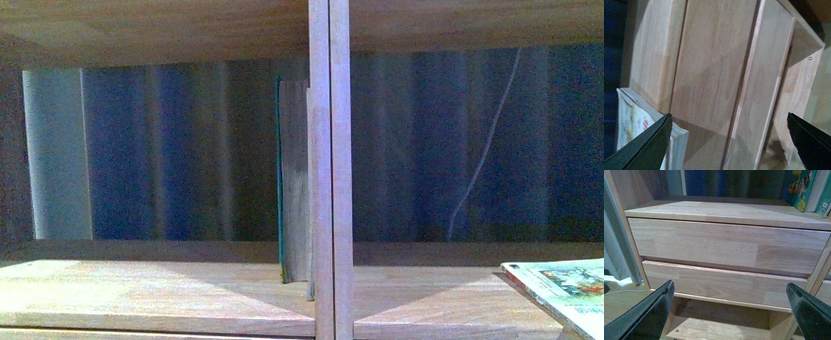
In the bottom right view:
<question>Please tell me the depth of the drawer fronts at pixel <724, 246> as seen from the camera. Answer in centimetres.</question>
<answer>Roughly 40 centimetres.</answer>
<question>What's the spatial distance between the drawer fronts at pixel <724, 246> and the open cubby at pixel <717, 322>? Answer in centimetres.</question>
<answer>Looks like 56 centimetres.</answer>
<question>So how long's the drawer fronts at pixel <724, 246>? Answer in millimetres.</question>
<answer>It's 538 millimetres long.</answer>
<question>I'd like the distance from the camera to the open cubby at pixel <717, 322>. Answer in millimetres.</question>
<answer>Looks like 788 millimetres.</answer>
